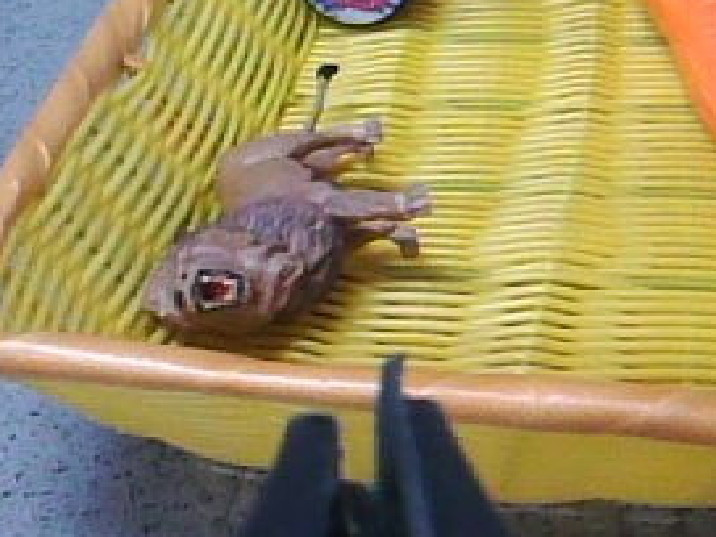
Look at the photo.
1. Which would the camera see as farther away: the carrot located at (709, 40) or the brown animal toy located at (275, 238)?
carrot
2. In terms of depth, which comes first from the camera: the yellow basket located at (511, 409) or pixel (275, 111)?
yellow basket located at (511, 409)
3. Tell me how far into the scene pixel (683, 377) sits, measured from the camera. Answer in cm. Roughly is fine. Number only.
35
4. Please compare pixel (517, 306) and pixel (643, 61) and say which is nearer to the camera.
pixel (517, 306)
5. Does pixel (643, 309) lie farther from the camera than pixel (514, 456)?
yes
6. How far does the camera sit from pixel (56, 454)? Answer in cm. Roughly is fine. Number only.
35
